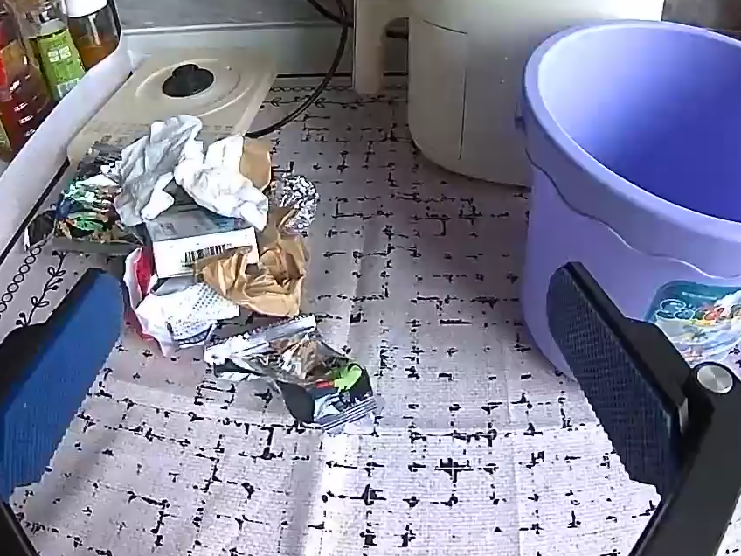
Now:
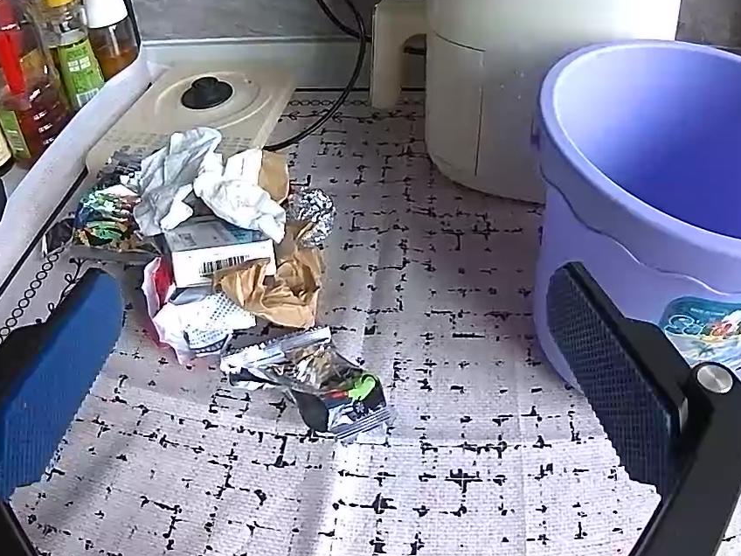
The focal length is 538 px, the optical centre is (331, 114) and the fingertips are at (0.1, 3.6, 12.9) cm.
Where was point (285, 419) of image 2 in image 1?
[271, 410]
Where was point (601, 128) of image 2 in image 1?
[587, 111]
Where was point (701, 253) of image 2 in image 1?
[692, 237]
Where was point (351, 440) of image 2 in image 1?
[339, 430]
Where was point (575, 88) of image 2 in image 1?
[560, 70]
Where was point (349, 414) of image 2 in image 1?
[336, 404]
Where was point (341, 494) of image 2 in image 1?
[329, 485]
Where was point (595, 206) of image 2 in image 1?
[584, 190]
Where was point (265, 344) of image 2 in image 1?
[249, 333]
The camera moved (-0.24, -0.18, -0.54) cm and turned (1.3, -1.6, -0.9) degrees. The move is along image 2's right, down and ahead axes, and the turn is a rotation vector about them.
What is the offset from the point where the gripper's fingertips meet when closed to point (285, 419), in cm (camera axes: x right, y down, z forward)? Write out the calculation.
Match in image 1: (271, 410)
Lens distortion: too large to triangulate
Depth by eye ~ 28.1 cm
Right of the camera ~ -2.8 cm
Down from the camera ~ 18.1 cm
From the fingertips = (right, down, depth) - fingertips = (-2.8, 18.1, 28.1) - (0.1, 3.6, 12.9) = (-2.9, 14.5, 15.2) cm
Between the fingers? no
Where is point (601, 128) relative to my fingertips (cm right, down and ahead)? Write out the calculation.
Match in image 1: (587, 111)
Lens distortion: too large to triangulate
Depth by eye ~ 31.5 cm
Right of the camera ~ 17.4 cm
Down from the camera ~ 0.9 cm
From the fingertips = (right, down, depth) - fingertips = (17.4, 0.9, 31.5) - (0.1, 3.6, 12.9) = (17.3, -2.7, 18.6) cm
Between the fingers? no
